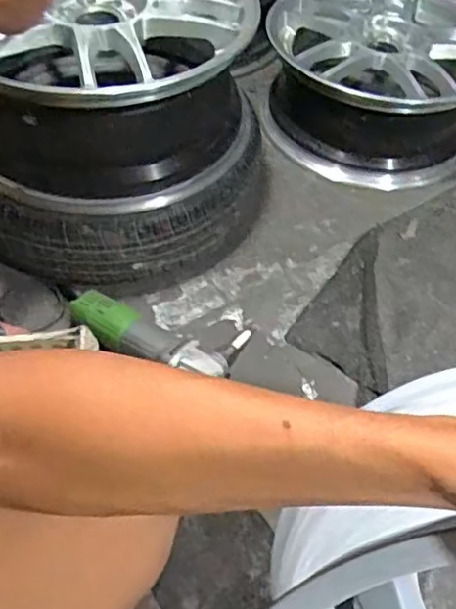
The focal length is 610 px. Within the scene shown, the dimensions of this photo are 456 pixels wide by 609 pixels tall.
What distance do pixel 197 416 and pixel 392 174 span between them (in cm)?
99.8

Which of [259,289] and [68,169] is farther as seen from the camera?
[259,289]

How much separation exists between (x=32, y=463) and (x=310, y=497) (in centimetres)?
12.9

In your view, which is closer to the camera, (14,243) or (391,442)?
(391,442)

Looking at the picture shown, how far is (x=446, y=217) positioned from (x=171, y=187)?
524 millimetres

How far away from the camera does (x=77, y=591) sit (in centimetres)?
37.6

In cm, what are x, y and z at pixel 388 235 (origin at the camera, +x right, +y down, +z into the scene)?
(28.6, -12.3, 107.1)

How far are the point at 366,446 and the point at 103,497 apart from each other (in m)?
0.12

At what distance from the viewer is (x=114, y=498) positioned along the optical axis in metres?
0.30

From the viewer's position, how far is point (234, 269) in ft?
3.29

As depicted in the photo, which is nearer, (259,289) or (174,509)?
(174,509)

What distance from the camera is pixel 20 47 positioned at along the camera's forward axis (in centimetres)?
77.2

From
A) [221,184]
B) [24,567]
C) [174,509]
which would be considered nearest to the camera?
[174,509]

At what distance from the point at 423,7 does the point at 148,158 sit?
0.81 m

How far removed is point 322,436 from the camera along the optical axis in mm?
276

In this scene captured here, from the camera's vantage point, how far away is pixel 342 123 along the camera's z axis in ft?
3.69

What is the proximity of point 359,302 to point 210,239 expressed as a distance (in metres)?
0.25

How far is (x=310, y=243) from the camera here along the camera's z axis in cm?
105.3

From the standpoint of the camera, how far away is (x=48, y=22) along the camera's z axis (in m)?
0.82

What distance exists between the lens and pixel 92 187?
85.2 centimetres

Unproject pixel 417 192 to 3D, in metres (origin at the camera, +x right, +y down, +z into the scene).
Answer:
(0.367, -0.217, 1.162)

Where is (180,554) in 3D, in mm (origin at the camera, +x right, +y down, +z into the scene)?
(-54, 289, 742)

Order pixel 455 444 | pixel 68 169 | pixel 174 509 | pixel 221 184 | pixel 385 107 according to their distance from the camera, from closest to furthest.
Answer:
pixel 455 444 < pixel 174 509 < pixel 68 169 < pixel 221 184 < pixel 385 107
